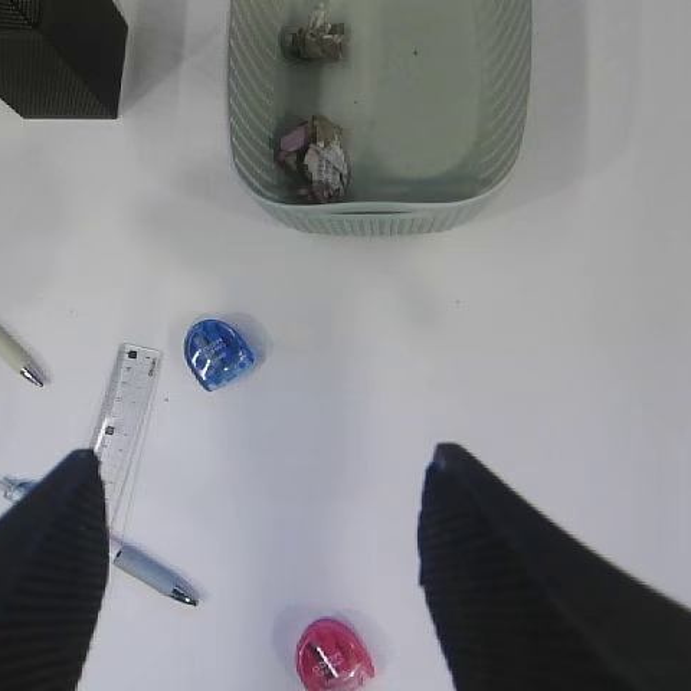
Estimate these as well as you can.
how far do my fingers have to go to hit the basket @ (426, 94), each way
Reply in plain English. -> The fingertips will meet the basket @ (426, 94) after a gripper-frame move of 113 millimeters right, 16 millimeters up and 363 millimeters forward.
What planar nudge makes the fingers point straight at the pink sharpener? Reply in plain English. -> For the TCP to aim directly at the pink sharpener, the required in-plane correction is 44 millimeters right and 255 millimeters down.
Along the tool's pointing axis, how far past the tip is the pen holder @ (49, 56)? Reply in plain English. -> The approach-axis offset between the TCP and the pen holder is 341 millimeters.
